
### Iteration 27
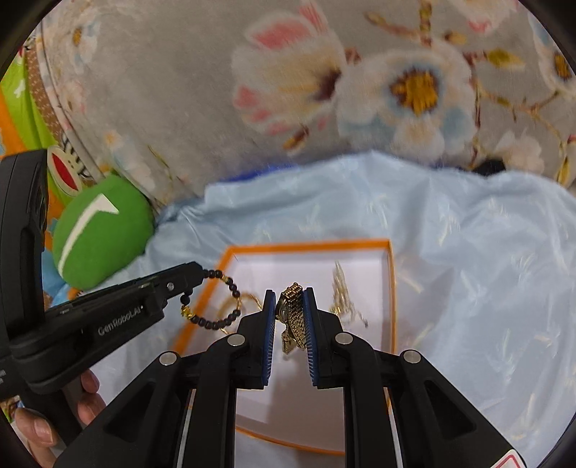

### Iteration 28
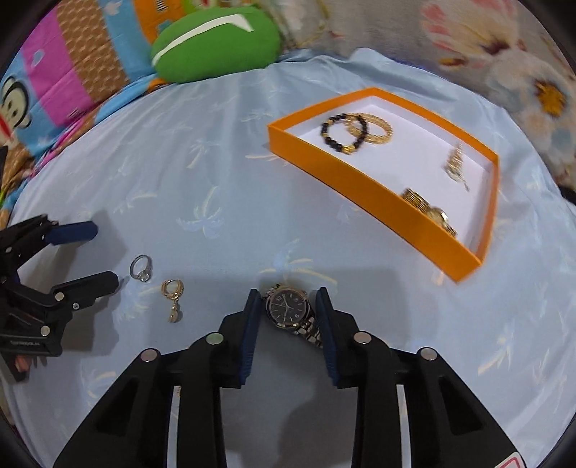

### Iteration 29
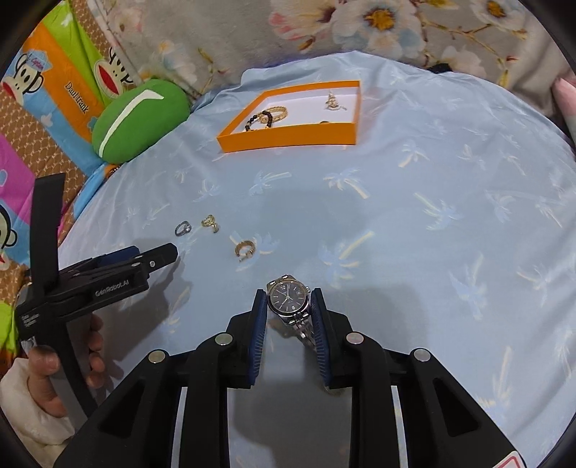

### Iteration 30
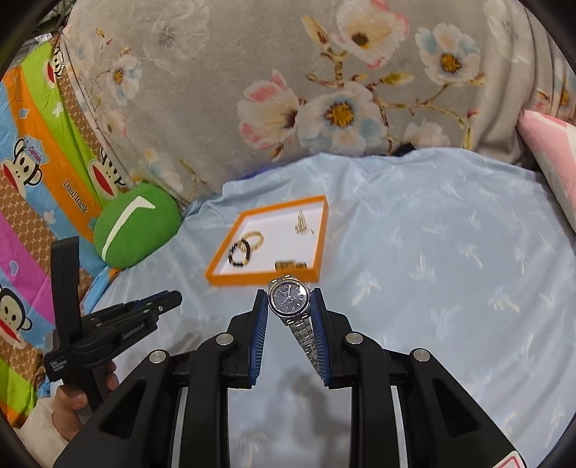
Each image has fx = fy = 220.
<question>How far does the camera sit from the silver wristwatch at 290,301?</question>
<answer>Roughly 0.121 metres from the viewpoint.</answer>
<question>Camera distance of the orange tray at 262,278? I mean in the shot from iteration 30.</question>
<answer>Looks like 0.344 metres.</answer>
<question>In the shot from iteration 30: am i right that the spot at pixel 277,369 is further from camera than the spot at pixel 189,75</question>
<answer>no</answer>
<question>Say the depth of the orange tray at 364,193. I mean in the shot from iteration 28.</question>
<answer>The orange tray at 364,193 sits about 0.152 metres away.</answer>
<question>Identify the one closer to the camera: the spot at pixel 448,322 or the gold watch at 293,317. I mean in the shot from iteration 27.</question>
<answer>The gold watch at 293,317 is nearer the lens.</answer>
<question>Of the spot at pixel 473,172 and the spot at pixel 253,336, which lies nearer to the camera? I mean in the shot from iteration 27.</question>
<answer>That's the spot at pixel 253,336.</answer>
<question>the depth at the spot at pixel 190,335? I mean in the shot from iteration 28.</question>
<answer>Depth: 0.114 metres.</answer>
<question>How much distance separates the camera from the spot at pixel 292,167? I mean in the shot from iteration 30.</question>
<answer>It's about 0.541 metres away.</answer>
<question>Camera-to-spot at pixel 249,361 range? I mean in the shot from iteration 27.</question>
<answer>Its depth is about 0.067 metres.</answer>
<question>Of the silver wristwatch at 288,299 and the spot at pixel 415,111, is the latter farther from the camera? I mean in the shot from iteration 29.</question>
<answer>yes</answer>
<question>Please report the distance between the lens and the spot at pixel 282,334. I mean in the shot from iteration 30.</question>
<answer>Roughly 0.271 metres from the viewpoint.</answer>
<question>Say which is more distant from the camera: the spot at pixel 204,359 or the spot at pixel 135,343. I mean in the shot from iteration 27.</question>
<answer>The spot at pixel 135,343.</answer>
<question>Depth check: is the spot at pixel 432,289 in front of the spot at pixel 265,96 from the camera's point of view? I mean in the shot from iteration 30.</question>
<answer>yes</answer>
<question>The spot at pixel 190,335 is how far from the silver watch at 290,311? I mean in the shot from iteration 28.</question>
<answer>Around 0.061 metres, point to point.</answer>
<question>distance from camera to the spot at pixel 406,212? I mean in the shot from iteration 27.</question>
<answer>About 0.237 metres from the camera.</answer>
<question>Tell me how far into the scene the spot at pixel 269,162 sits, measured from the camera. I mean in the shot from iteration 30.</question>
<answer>Estimated at 0.592 metres.</answer>
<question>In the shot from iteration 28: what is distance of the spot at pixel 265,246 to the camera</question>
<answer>About 0.148 metres from the camera.</answer>
